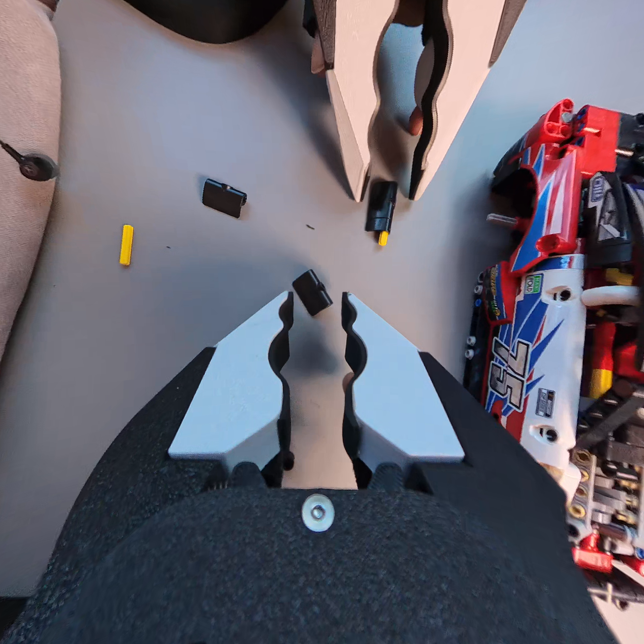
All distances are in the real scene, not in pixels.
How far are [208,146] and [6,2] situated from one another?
11.5 cm

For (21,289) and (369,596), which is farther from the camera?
(21,289)

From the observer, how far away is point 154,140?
17.0 centimetres

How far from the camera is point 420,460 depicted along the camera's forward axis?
2.47 inches

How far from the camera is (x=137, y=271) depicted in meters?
0.161

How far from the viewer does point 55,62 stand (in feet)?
0.528

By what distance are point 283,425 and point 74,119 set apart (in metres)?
0.229

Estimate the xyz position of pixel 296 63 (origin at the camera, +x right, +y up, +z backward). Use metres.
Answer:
(-0.017, 0.172, -0.182)

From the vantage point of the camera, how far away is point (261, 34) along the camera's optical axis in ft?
0.597

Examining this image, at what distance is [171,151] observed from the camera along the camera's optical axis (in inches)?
6.69

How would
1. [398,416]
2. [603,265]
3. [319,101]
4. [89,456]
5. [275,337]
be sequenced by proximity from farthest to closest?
[319,101], [89,456], [603,265], [275,337], [398,416]

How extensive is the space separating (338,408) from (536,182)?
6.26 inches

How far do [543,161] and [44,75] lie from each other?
28.0cm

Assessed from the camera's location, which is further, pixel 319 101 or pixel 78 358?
pixel 319 101

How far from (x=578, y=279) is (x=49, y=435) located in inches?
11.04

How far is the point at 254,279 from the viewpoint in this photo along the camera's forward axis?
6.53 inches

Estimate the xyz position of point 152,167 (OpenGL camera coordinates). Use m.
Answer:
(-0.105, 0.096, -0.168)

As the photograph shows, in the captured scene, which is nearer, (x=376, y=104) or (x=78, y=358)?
(x=376, y=104)

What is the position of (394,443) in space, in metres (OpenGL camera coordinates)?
(0.017, -0.029, -0.065)

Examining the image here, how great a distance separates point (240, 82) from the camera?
0.178 m

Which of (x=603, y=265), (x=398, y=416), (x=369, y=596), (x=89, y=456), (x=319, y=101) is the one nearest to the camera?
(x=369, y=596)

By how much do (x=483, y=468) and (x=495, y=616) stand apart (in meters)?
0.026

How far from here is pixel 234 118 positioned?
0.175 metres
